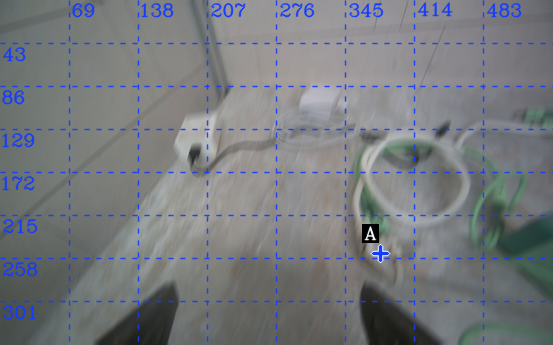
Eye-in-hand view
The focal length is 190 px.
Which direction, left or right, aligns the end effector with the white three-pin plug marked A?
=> right
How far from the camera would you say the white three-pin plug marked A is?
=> 15.5 cm
